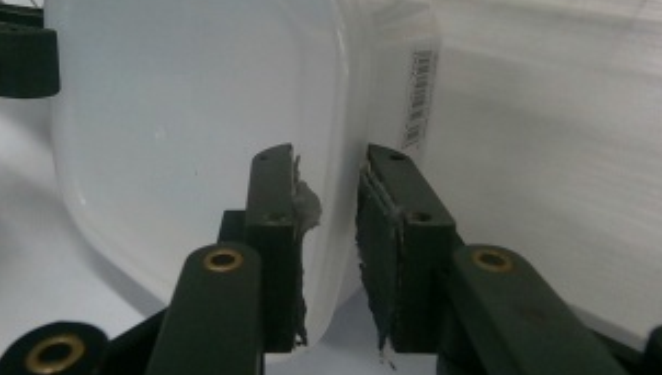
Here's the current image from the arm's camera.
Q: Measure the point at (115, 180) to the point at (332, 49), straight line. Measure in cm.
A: Somewhere around 11.2 centimeters.
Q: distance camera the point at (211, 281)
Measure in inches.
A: Estimated at 2.4 inches.
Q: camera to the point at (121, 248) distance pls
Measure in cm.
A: It's roughly 17.3 centimeters from the lens.
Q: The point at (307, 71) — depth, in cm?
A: It's about 9.5 centimeters away.
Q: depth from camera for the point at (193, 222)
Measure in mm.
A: Roughly 145 millimeters from the viewpoint.
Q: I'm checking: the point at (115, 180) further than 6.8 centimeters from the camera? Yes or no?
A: yes
